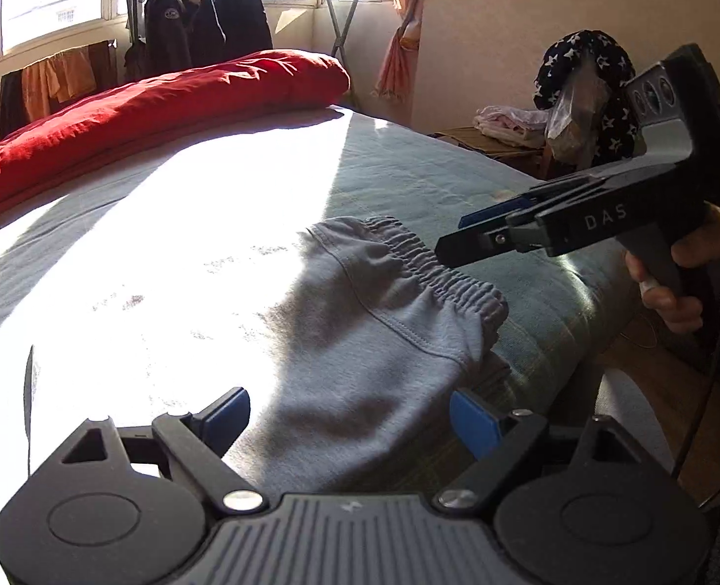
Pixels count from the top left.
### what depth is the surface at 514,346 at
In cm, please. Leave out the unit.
28.7

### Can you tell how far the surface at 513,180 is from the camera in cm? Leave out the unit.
62.1

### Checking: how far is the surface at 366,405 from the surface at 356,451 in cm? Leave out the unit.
2.9

